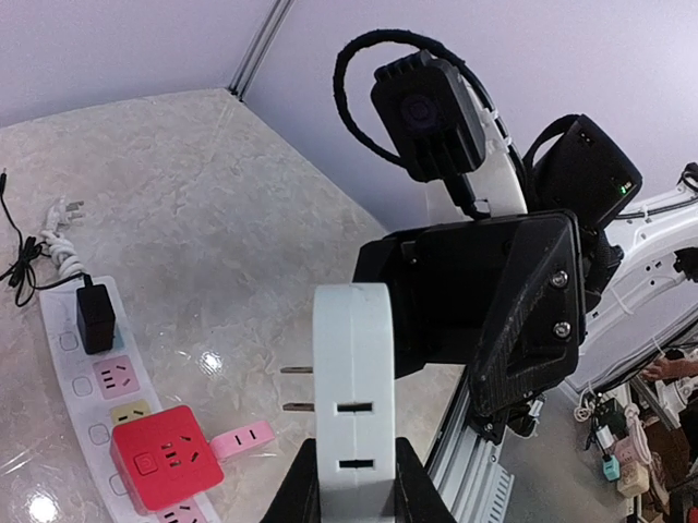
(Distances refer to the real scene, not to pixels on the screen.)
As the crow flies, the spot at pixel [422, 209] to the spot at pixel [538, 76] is 329 millimetres.
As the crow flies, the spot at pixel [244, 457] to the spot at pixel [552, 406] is 573 millimetres.
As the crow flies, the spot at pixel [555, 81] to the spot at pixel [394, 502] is 659 millimetres.
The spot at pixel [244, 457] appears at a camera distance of 313 millimetres.
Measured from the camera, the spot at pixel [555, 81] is 524 millimetres away.
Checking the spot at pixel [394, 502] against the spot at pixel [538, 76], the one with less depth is the spot at pixel [394, 502].
